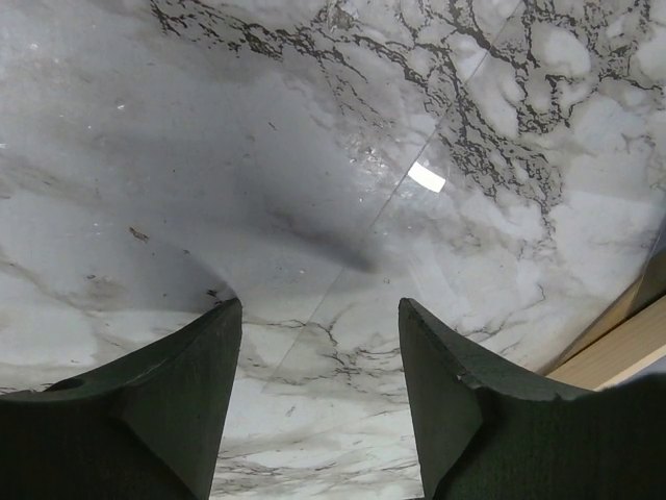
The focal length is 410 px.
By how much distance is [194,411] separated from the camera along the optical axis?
100mm

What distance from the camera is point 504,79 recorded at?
118 mm

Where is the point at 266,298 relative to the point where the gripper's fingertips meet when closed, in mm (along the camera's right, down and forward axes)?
(-19, -3, 3)

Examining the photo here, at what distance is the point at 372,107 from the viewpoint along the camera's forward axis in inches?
4.46

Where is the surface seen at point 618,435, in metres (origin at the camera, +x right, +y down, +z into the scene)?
(0.027, 0.017, 0.039)

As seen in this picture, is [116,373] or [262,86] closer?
[116,373]

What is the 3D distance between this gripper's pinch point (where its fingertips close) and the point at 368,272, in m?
0.024

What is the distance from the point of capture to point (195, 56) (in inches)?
3.69

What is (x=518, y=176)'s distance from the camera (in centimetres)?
14.4

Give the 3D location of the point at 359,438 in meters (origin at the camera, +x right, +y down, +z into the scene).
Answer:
(0.015, 0.115, 0.256)

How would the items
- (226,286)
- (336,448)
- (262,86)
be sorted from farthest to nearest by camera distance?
1. (336,448)
2. (226,286)
3. (262,86)

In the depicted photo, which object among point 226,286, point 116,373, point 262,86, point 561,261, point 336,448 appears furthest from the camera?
point 336,448

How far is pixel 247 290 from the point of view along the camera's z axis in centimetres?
14.7

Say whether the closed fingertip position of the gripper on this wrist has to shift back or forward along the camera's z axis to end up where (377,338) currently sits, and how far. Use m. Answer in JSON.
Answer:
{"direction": "forward", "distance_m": 0.039}

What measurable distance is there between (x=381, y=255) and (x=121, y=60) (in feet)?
0.328

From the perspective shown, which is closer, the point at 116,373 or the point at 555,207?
the point at 116,373

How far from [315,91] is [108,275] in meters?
0.085

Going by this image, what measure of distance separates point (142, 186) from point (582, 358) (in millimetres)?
256

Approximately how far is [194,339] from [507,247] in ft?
0.419

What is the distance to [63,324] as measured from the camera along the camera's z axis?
5.34 inches

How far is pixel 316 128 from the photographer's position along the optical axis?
0.113 metres

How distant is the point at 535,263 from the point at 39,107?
0.184 meters

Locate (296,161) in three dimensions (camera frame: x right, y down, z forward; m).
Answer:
(-0.012, -0.027, 0.118)

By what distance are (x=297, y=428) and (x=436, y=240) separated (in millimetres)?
138

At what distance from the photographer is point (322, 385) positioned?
203 mm

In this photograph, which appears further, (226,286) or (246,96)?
(226,286)

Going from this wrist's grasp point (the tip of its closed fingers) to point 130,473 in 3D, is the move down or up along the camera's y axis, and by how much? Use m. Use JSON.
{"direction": "down", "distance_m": 0.019}
